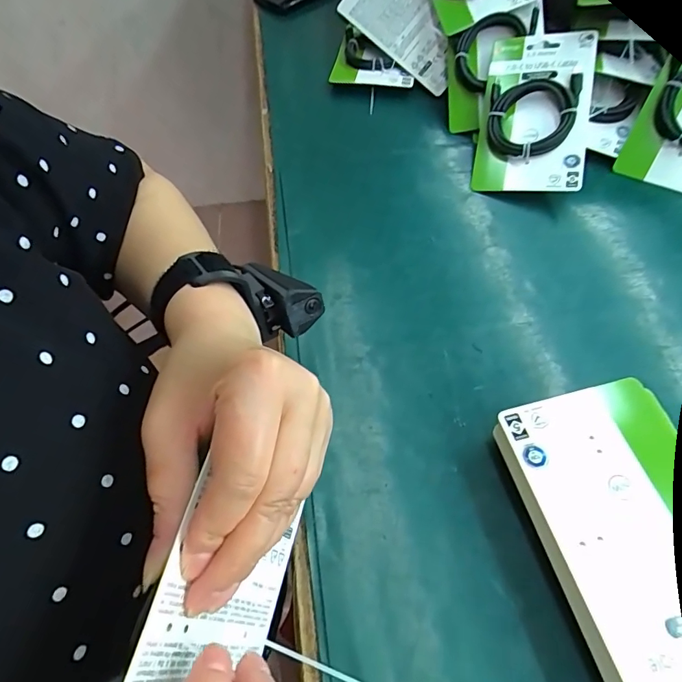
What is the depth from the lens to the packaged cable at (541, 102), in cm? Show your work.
Edge pixels: (542, 34), (525, 192)
True span across the view ≈ 16.3 cm
Span in pixels = √((542 - 525)² + (192 - 34)²) = 159 px
Focal length ≈ 450 px
Depth = focal length × true span / span in pixels = 450 × 16.3 / 159 = 46.1 cm
